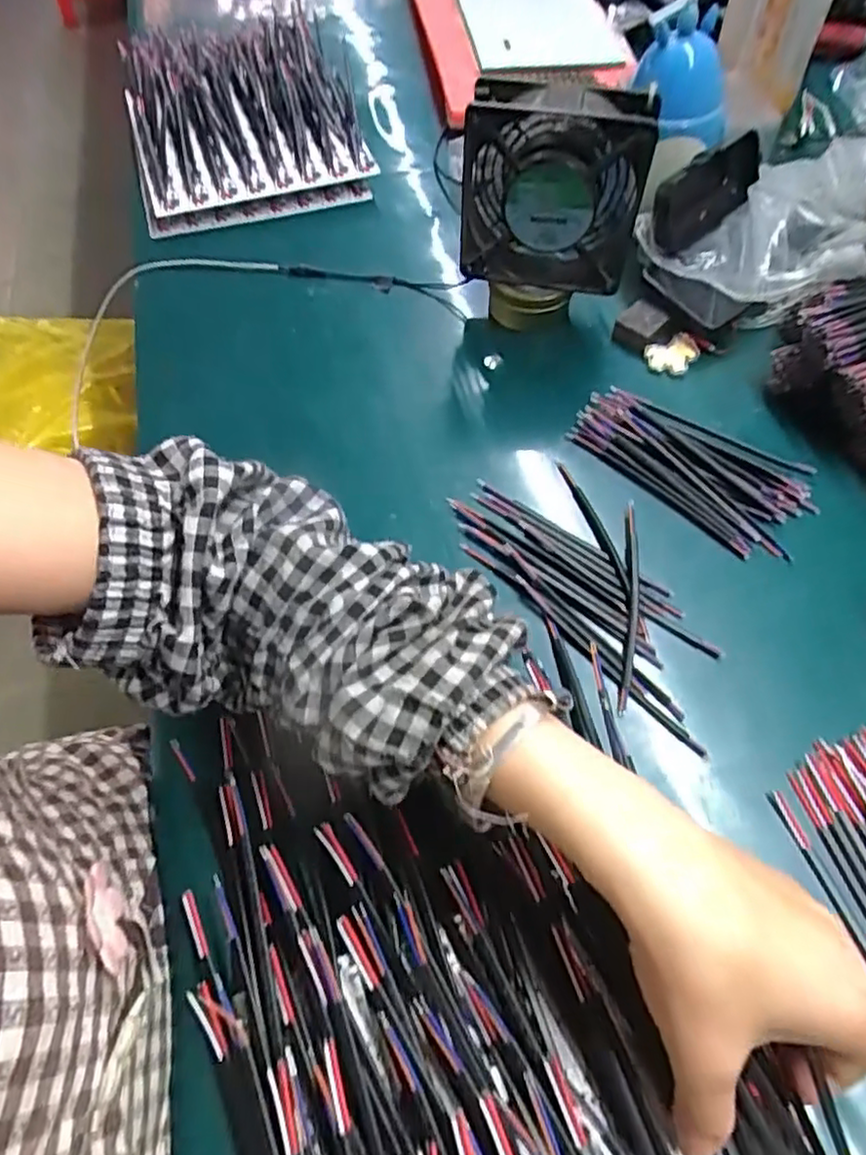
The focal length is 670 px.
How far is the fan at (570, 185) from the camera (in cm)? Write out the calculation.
Endpoints: (558, 77), (558, 292)
True size ≈ 14.9 cm
Size in the image = 292 - 77 = 215 px
Depth = focal length × true size / size in the image = 670 × 14.9 / 215 = 46.4 cm
